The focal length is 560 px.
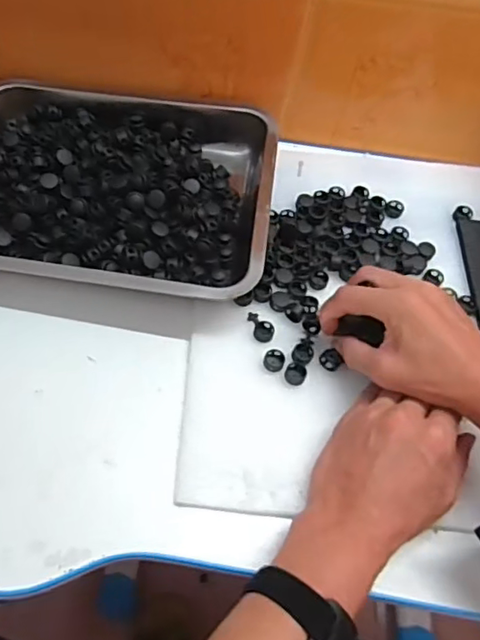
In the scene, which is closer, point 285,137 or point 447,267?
point 447,267

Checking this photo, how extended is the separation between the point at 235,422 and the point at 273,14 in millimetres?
370

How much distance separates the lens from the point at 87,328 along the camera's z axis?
483 millimetres

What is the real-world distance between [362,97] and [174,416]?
0.38 meters

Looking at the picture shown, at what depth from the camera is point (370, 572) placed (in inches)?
14.42

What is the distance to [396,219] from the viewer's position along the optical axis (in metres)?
0.57

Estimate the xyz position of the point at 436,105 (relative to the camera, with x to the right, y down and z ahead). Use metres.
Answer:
(0.197, -0.219, 0.584)

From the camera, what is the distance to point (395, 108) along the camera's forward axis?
1.938ft

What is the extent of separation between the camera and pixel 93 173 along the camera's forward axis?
1.730 feet

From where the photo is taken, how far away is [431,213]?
58.6 cm

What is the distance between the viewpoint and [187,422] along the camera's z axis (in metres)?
0.45

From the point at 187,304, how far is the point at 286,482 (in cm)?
17.1

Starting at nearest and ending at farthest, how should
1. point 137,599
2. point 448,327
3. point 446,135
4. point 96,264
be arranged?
point 448,327
point 96,264
point 446,135
point 137,599

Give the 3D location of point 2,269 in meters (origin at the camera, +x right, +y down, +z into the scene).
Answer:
(-0.207, -0.044, 0.470)

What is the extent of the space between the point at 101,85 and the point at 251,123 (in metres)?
0.17

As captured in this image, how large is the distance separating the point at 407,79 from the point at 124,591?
85.2cm

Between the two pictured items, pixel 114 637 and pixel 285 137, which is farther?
pixel 114 637

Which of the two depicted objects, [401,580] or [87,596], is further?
[87,596]

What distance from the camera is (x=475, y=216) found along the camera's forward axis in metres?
0.59

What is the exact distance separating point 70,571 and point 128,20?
49.3 centimetres

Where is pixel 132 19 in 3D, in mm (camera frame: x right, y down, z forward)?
(-107, -297, 533)

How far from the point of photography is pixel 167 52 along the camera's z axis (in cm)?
55.7

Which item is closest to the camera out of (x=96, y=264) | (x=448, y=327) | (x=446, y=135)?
(x=448, y=327)
